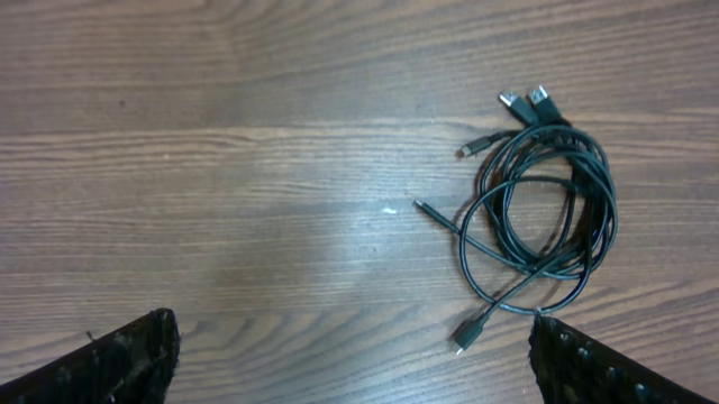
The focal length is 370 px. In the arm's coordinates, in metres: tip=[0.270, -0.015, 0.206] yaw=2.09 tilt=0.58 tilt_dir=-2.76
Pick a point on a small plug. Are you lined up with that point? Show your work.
Small plug: pixel (545, 107)
Going straight down, the gripper lands at: (336, 272)
Gap right in the picture: about 0.186 m
Gap up in the picture: about 0.148 m
Picture right, in the arm's axes = (cos(yaw), sin(yaw)) = (cos(2.09), sin(2.09)) = (-0.496, 0.868)
Picture up, in the arm's axes = (-sin(yaw), cos(yaw)) = (-0.868, -0.496)
Move = gap right * picture right + gap up * picture up = 0.186 * (-0.496, 0.868) + 0.148 * (-0.868, -0.496) = (-0.221, 0.088) m
New position = tip + move = (0.270, -0.015) + (-0.221, 0.088) = (0.049, 0.073) m
Length of the move = sqrt((-0.221)^2 + 0.088^2) = 0.238 m
Lined up (within 0.02 m)? 0.238 >= 0.02, so no
